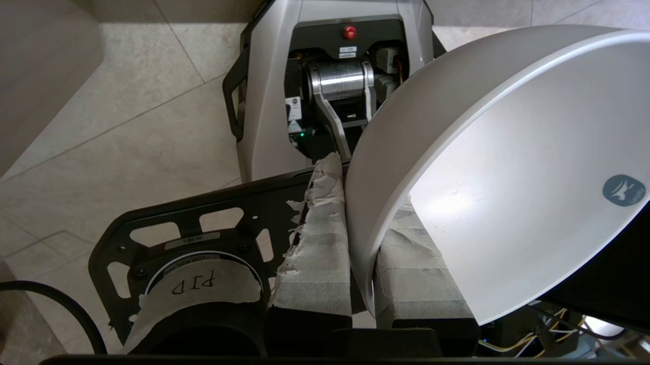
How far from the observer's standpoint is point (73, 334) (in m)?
1.315

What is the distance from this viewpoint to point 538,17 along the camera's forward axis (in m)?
1.094

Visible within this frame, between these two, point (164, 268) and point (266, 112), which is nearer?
point (164, 268)

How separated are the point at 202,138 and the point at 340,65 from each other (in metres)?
0.490

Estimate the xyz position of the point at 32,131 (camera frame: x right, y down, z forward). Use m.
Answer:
(-0.412, -0.078, 0.461)

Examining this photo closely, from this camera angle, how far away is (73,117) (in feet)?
2.891

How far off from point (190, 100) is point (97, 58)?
0.243 metres

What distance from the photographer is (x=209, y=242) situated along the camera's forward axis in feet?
0.791

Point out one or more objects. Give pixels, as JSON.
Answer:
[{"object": "dish", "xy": [508, 177]}]

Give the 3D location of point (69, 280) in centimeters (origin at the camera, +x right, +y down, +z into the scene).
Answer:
(-91.9, 33.8, 117.8)

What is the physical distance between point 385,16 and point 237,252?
686mm

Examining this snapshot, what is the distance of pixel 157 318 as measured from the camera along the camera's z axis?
7.38 inches

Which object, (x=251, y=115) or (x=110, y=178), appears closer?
(x=251, y=115)

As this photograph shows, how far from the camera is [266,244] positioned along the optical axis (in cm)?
27.5

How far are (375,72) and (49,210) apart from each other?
106.2 centimetres

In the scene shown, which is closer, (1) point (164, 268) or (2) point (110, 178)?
(1) point (164, 268)

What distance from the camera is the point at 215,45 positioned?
2.910 ft

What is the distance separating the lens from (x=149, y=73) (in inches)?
34.54
